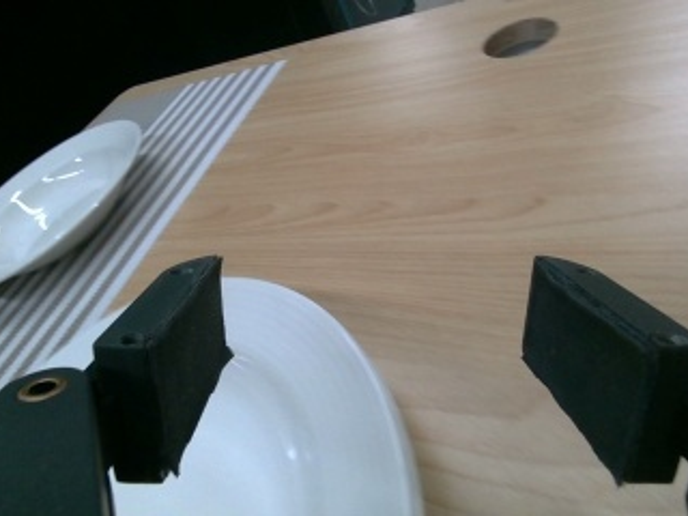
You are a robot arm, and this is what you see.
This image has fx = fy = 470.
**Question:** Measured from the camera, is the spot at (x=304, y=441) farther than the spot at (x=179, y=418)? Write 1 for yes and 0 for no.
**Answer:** 1

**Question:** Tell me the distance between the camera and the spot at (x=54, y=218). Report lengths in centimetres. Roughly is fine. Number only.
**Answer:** 45

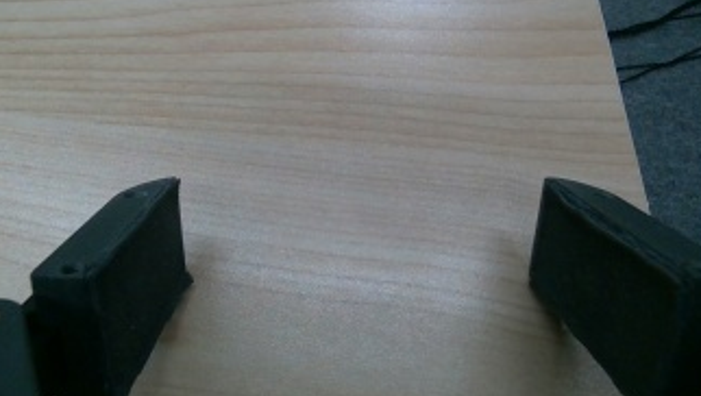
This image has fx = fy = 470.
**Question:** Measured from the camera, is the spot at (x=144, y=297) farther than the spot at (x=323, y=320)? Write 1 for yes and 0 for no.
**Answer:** 0

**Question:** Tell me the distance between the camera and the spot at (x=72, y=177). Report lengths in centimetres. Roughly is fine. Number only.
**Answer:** 11

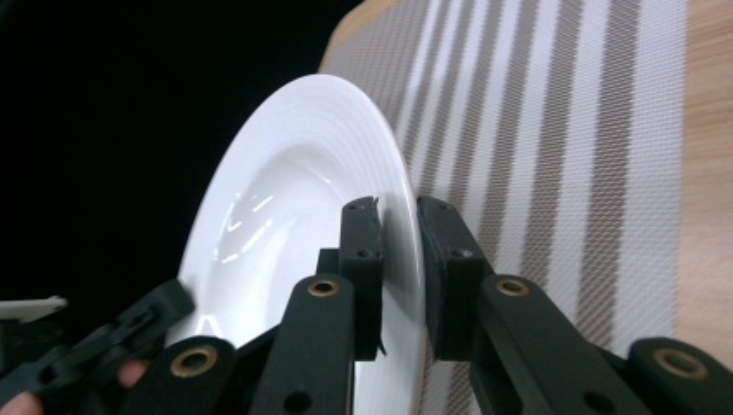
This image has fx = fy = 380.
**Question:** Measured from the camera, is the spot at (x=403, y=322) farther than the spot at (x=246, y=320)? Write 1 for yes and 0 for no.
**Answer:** 0

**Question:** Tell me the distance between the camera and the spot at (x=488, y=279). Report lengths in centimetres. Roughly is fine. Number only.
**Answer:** 7

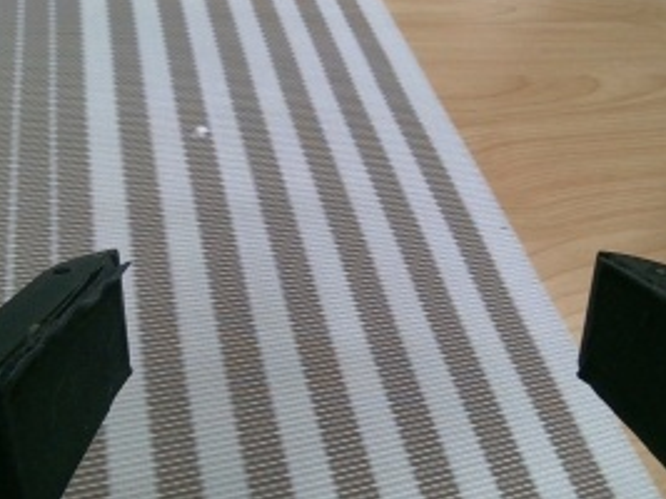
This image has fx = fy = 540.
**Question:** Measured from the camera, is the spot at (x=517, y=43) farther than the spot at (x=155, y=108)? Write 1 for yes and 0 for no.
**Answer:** 1

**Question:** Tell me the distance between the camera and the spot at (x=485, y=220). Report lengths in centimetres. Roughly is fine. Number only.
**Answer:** 21

